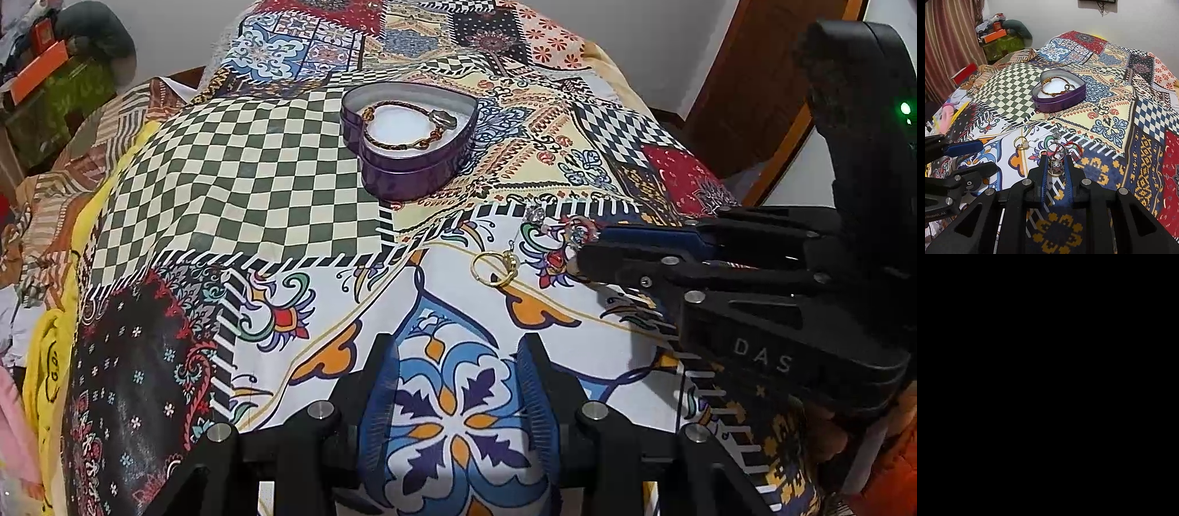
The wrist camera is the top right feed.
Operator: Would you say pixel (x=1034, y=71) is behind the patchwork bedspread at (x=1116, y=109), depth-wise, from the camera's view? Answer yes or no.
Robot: yes
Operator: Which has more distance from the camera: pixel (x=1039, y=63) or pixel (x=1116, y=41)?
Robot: pixel (x=1116, y=41)
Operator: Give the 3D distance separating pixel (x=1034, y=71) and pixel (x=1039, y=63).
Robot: 0.096 meters
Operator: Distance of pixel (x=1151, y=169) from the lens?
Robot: 0.125 meters
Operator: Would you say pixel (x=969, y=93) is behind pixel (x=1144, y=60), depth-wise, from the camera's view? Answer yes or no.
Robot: yes
